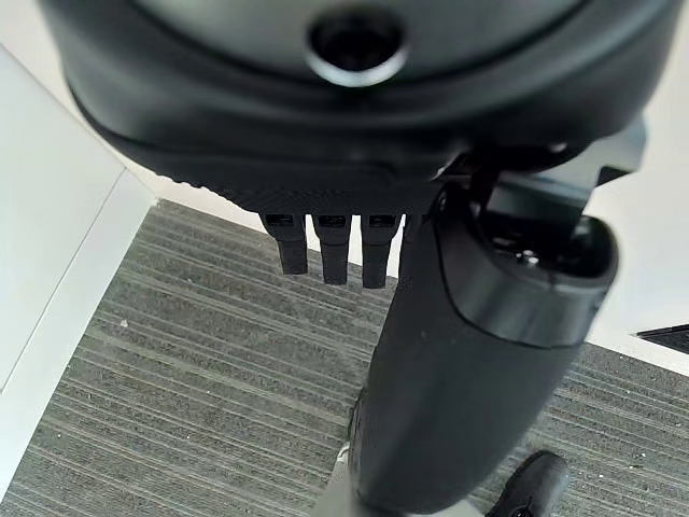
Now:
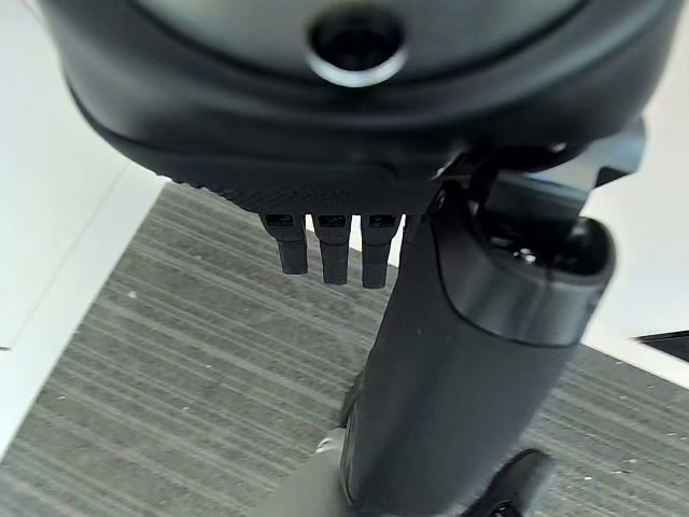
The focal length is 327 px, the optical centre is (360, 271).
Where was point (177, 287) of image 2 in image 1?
[170, 312]
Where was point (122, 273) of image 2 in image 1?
[112, 302]
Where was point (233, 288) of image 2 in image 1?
[228, 309]
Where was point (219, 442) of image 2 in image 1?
[225, 469]
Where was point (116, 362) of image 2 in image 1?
[113, 395]
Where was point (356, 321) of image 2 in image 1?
[356, 334]
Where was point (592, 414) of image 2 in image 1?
[600, 410]
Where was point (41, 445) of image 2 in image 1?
[42, 485]
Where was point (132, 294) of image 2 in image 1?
[124, 323]
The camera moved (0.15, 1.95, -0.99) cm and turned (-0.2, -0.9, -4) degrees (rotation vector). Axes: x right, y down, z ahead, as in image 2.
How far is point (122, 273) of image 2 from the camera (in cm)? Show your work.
Match in image 1: (112, 302)
Lens distortion: small
Corrected for the turn = (112, 302) rotated by (0.2, 0.9, 4) degrees = (119, 284)
Shift in y = 284 - 273 = 11 px
Pixels from centre = 284 - 271 = 13 px
Depth = (focal length × move down - pixels from centre × move ahead) / shift = (327 × 1.95 - 13 × (-0.99)) / 11 = (637.65 - (-12.87)) / 11 = 650.52 / 11 = 59.1 cm
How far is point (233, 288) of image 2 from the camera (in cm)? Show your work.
Match in image 1: (228, 309)
Lens distortion: small
Corrected for the turn = (228, 309) rotated by (0.2, 0.9, 4) degrees = (232, 299)
Shift in y = 299 - 288 = 11 px
Pixels from centre = 299 - 271 = 28 px
Depth = (focal length × move down - pixels from centre × move ahead) / shift = (327 × 1.95 - 28 × (-0.99)) / 11 = (637.65 - (-27.72)) / 11 = 665.37 / 11 = 60.5 cm
